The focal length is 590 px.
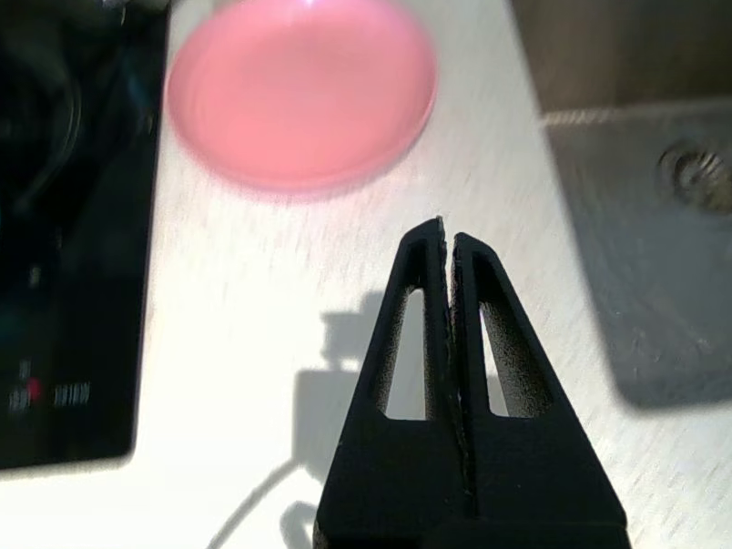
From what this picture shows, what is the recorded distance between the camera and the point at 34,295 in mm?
391

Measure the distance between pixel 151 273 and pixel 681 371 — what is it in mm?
495

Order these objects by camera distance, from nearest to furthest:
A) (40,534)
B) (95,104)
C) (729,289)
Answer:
1. (40,534)
2. (95,104)
3. (729,289)

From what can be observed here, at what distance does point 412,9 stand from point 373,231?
0.22 meters

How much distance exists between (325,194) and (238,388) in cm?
14.6

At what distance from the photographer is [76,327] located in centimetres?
38.1

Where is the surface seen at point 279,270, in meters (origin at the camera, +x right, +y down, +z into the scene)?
(-0.057, -0.002, 0.397)

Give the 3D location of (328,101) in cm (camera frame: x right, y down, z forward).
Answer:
(-2.8, -13.3, 45.5)

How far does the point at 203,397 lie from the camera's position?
1.198ft

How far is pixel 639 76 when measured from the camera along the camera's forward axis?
0.65 meters

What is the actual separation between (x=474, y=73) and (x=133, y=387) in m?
0.34

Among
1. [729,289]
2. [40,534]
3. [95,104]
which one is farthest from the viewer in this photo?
[729,289]

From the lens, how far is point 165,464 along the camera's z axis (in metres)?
0.35

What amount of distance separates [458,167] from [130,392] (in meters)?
0.27

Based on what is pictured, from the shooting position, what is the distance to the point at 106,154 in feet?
1.44

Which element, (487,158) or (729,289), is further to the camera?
(729,289)

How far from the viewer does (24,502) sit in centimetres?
34.4

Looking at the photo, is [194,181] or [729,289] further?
[729,289]

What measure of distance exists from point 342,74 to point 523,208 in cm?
18.0

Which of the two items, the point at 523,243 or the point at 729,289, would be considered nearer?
the point at 523,243

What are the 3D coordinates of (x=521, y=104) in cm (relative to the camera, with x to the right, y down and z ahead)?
(12.0, -13.1, 45.0)

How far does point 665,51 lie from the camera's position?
62.7 cm

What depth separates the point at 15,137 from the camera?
44.8 centimetres
